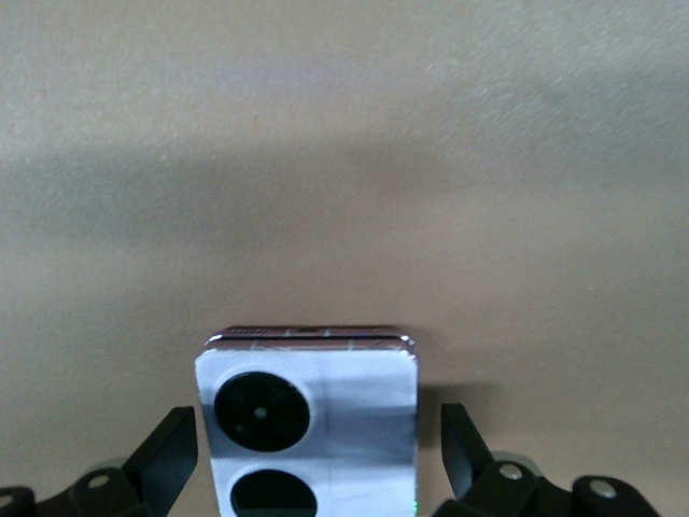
### Can you estimate how far the pale lavender phone at pixel (307,415) is from the point at (483,360), in m? Just the number.
0.065

### For this image, determine the depth of the point at (57,189). I need it in m. Just the number.
0.139

### Work out how far the pale lavender phone at pixel (307,415) is from the camera's viewpoint. I need it in m. Just the number.
0.135

### From the point at (19,150), how far is the point at (16,206), in m? Just the number.
0.019

### distance from camera to the point at (19,150), in m? Just the number.
0.136

### Work out how far the point at (438,220) is from the point at (280,383). I need it in m. Just the number.
0.073

### What's the camera's distance to the point at (438,220), in m? Just the number.
0.135

